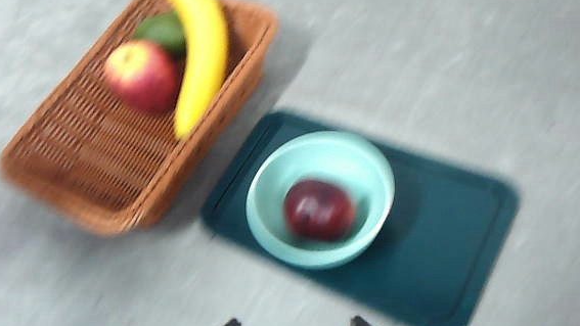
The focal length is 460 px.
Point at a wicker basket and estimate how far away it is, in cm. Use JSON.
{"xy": [71, 151], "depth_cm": 52.0}
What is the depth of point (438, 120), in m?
0.462
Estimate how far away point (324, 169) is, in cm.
43.3
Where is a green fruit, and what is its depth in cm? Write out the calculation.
Pixel: (164, 29)
Opposite edges: (158, 44), (174, 11)
Size in pixels = √((174 − 158)² + (44 − 11)²) = 37 px
Actual size ≈ 4.2 cm
Depth = focal length × actual size ÷ size in pixels = 460 × 4.2 ÷ 37 = 52.2 cm
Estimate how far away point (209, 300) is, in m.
0.424
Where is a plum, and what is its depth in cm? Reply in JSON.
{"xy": [318, 210], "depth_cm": 37.8}
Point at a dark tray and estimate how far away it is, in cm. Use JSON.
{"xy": [450, 244], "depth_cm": 39.9}
